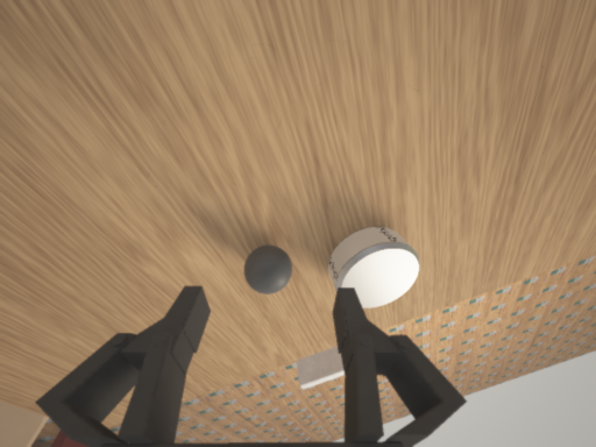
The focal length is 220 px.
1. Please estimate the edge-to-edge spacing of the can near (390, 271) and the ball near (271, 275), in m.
0.042 meters.
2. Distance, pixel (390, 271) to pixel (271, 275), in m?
0.112 meters.
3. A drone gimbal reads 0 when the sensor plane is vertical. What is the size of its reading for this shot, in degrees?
58 degrees.
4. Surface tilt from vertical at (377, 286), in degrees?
90 degrees.
